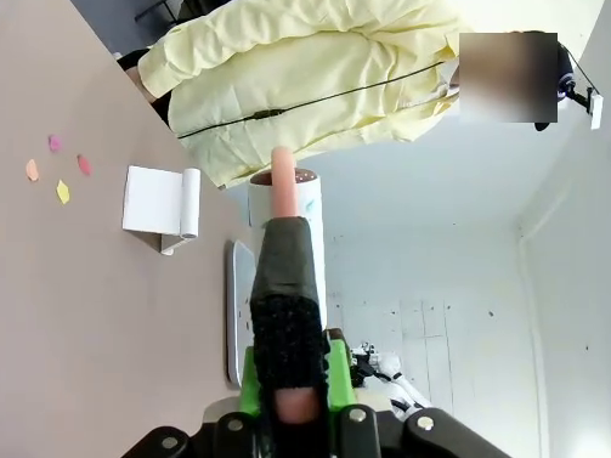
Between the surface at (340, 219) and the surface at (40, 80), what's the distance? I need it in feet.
12.4ft.
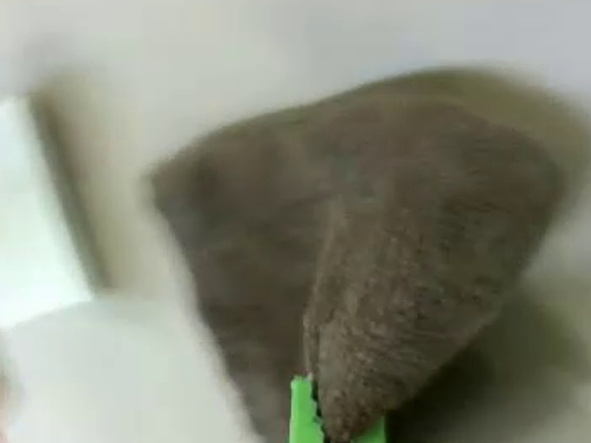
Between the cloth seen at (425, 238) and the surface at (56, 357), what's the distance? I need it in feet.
1.0ft.
